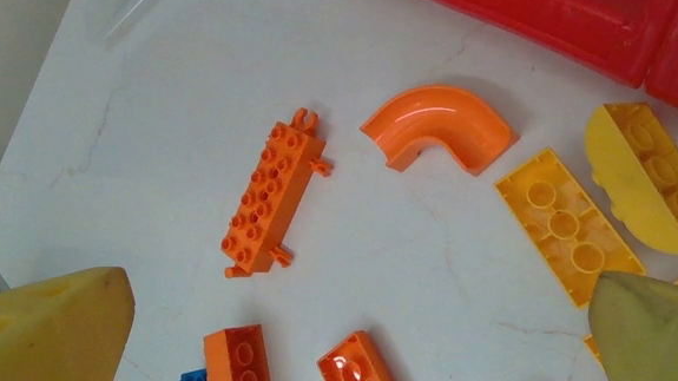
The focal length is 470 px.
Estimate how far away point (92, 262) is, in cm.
42.0
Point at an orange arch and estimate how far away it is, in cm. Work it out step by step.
Position in the image: (440, 124)
Edges: (401, 94), (475, 175)
Apparent size = √((475 − 401)² + (175 − 94)²) = 110 px
Physical size ≈ 6.2 cm
Distance from the camera = focal length × physical size / apparent size = 470 × 6.2 / 110 = 26.5 cm
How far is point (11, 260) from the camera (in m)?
0.51
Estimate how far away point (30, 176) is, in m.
0.53
